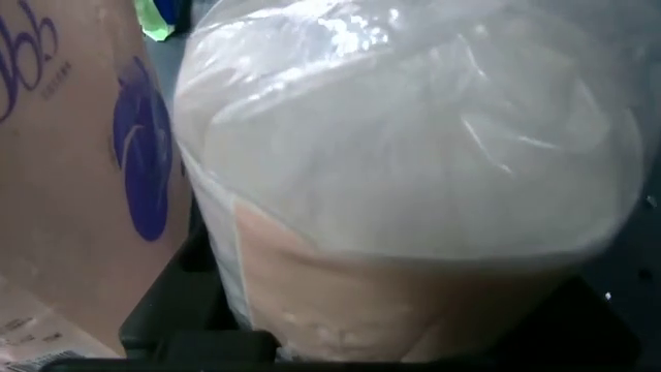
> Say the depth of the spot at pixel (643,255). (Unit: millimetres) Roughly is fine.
163 mm.
